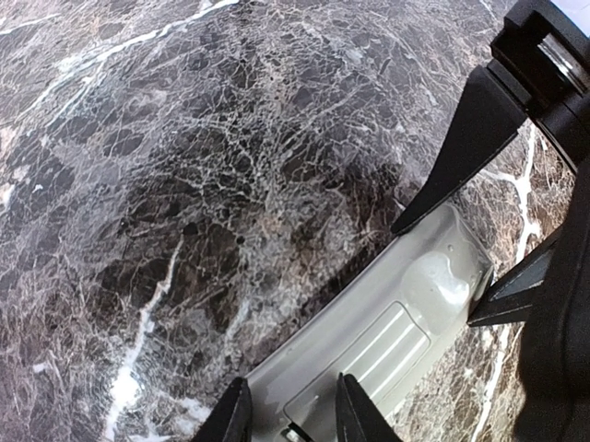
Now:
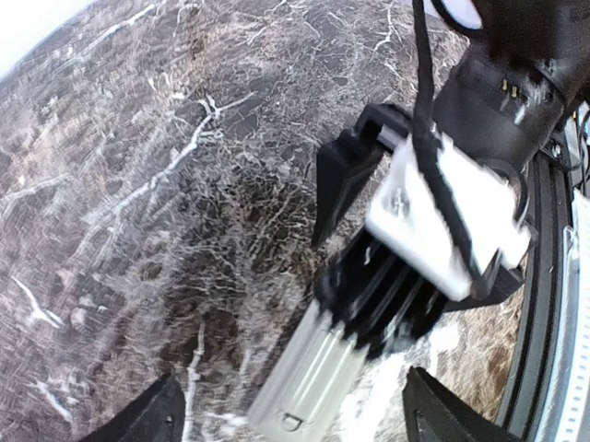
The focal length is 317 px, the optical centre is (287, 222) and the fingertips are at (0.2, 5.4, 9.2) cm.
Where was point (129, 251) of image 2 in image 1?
[101, 112]
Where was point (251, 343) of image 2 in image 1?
[255, 292]
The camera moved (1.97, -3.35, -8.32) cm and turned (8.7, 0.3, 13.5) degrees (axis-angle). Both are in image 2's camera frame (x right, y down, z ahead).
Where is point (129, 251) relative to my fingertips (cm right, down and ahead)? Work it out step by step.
Match in image 1: (101, 112)
Lens distortion: too large to triangulate
Depth ≈ 21.8 cm
Right of the camera ≈ -11.9 cm
Down from the camera ≈ 2.2 cm
From the fingertips = (right, down, depth) - fingertips = (-11.9, 2.2, 21.8) - (0.2, 5.4, 9.2) = (-12.1, -3.2, 12.6) cm
If I closed now, would that point be between the fingertips? no
